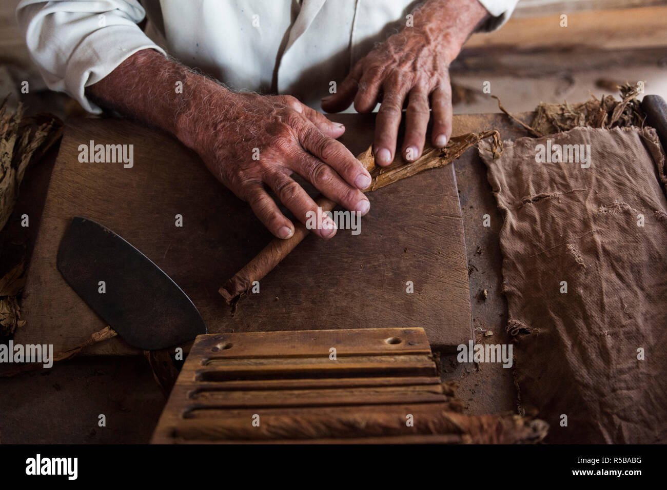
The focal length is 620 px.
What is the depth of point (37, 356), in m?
0.551
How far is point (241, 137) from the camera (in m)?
0.610
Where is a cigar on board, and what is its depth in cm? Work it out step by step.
Location: (326, 204)
Edges: (218, 290), (492, 130)
Apparent size = sqrt((492 - 218)**2 + (290 - 130)**2) = 317 px
Physical size ~ 31.2 cm
Depth = focal length * physical size / apparent size = 620 * 31.2 / 317 = 61.0 cm
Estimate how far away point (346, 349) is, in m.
0.485
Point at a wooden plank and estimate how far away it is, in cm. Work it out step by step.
Location: (235, 237)
Edges: (42, 224), (466, 267)
Apparent size = sqrt((466 - 42)**2 + (267 - 224)**2) = 426 px
Physical size ~ 40.0 cm
Depth = focal length * physical size / apparent size = 620 * 40.0 / 426 = 58.2 cm
